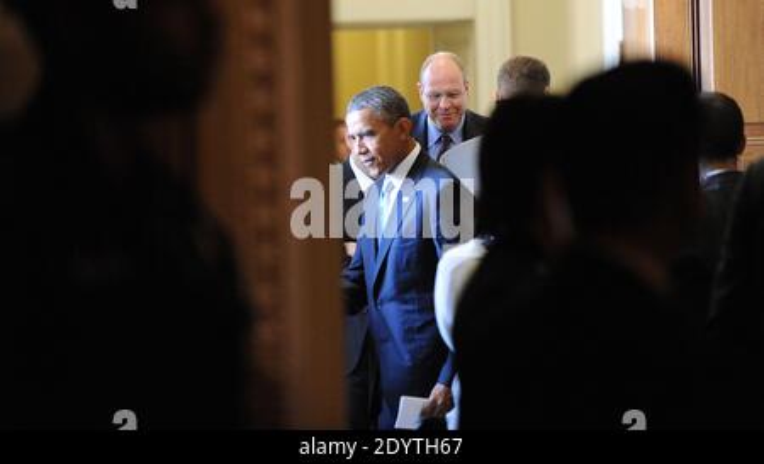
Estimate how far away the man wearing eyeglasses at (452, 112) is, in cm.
937.5
